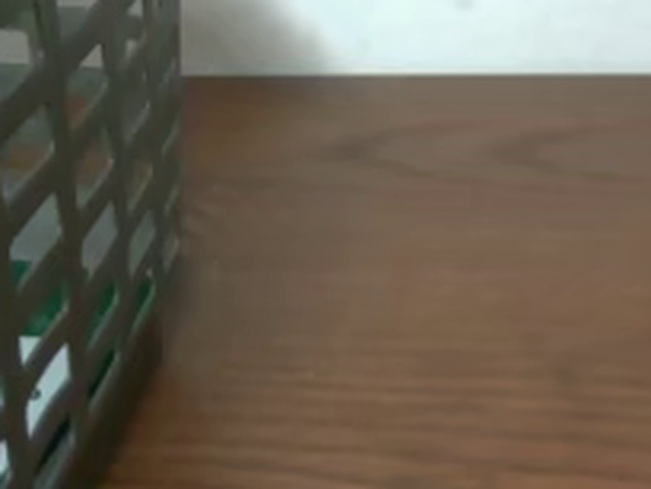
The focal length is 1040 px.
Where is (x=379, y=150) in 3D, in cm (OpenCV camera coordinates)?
(2.9, -4.8, 53.0)

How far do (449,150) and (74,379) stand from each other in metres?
0.271

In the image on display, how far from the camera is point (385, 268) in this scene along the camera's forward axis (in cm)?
44.1

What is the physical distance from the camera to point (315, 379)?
1.249ft

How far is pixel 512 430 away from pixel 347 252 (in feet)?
0.424

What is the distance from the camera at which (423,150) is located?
1.730ft

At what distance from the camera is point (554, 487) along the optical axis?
328 mm

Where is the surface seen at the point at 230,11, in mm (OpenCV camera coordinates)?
(-53, -135, 601)

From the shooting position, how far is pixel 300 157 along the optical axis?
53.1 cm

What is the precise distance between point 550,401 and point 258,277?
0.139 meters

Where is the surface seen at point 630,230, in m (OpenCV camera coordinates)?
(0.138, -0.006, 0.454)

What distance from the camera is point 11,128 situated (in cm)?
24.1

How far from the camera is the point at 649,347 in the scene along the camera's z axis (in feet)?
1.259

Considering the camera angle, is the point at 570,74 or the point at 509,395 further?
the point at 570,74

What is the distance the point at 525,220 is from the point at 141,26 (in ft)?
0.696

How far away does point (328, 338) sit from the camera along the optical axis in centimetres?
40.2

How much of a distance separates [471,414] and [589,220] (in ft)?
0.464

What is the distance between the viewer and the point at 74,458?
0.318 meters

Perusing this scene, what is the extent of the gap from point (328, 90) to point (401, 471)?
1.011 feet
